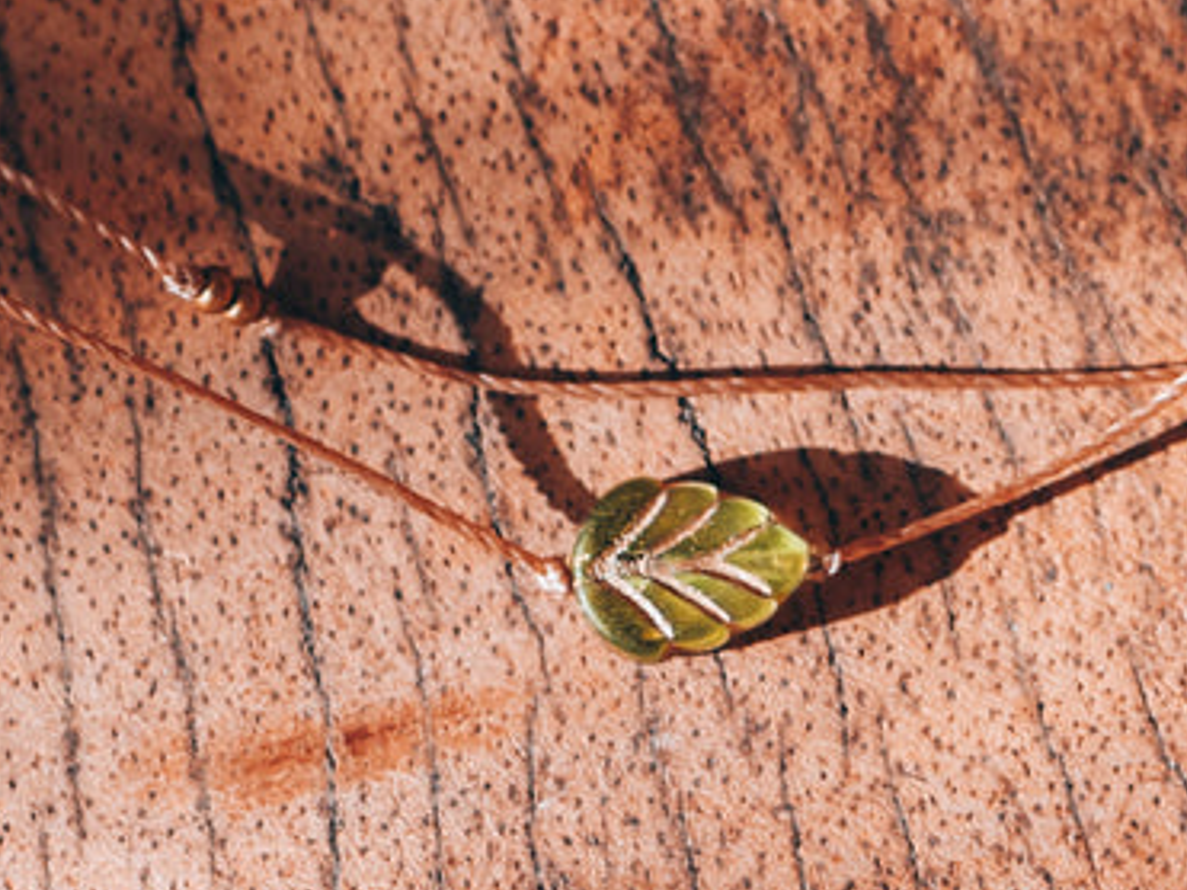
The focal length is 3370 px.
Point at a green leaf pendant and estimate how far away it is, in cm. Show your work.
Pixel: (683, 568)
Edges: (574, 577), (814, 555)
Span in pixels = sqrt((814 - 574)^2 + (577 - 555)^2) = 241 px
Real span: about 1.2 cm
Distance from the camera = focal length * real span / span in pixels = 3370 * 1.2 / 241 = 16.8 cm
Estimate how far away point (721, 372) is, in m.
0.171
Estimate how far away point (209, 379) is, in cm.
17.3
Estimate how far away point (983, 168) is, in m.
0.169
